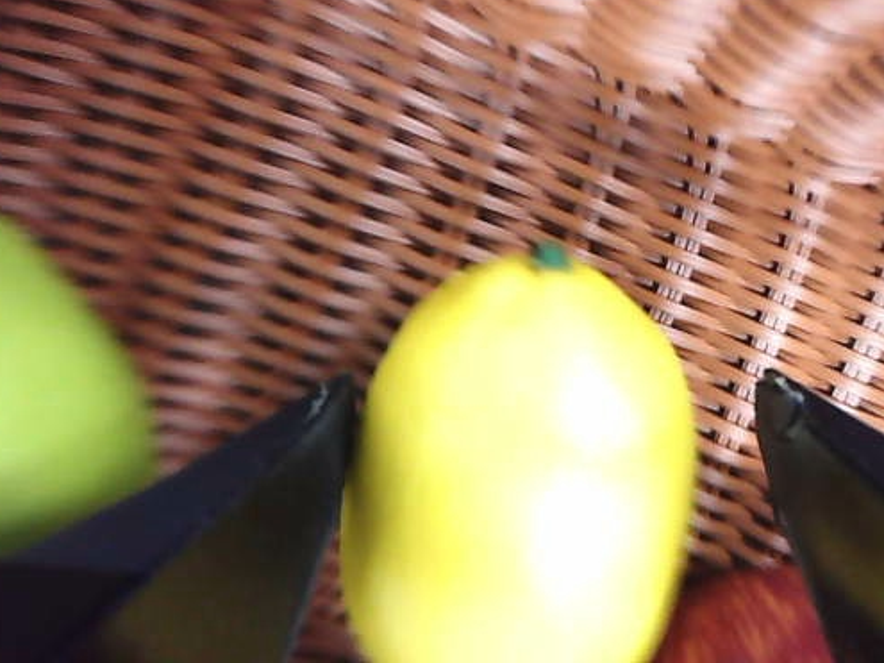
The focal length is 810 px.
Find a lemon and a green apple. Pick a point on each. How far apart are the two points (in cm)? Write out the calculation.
Lemon: pixel (518, 506), depth ≈ 11.0 cm
Green apple: pixel (63, 422), depth ≈ 11.9 cm
Difference in the image plane ≈ 6.8 cm
Depth difference = 11.9 - 11.0 = 0.9 cm
Distance = √(difference in the image plane² + depth difference²) = √(6.8² + 0.9²) = 6.9 cm
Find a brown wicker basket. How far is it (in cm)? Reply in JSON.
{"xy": [316, 56], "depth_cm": 16.1}
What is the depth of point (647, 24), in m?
0.147
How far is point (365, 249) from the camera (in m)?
0.168
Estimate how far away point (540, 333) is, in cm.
11.7
